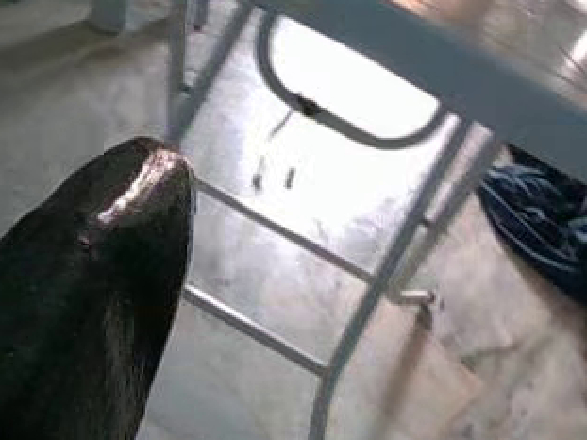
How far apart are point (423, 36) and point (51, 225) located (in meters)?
0.407

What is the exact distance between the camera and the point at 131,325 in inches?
3.26

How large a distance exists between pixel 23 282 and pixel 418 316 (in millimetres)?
1356

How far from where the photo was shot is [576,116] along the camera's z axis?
44.6cm

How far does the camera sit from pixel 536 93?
44.9cm

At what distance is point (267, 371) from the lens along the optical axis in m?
1.183

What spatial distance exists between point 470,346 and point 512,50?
982 mm

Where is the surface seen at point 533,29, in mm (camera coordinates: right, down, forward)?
(171, -136, 523)

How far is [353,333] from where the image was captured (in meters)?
1.008

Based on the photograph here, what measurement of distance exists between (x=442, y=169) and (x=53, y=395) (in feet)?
3.056

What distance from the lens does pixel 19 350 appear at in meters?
0.067

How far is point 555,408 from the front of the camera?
4.373 feet

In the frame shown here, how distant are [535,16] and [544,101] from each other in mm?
133

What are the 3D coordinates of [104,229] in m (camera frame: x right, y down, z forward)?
(-0.019, 0.001, 0.079)

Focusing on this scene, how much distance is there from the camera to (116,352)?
80 millimetres

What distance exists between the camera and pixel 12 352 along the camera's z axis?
0.067m

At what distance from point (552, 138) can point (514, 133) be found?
0.076 feet

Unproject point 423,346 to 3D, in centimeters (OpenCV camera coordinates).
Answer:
(22.8, 21.8, 134.0)
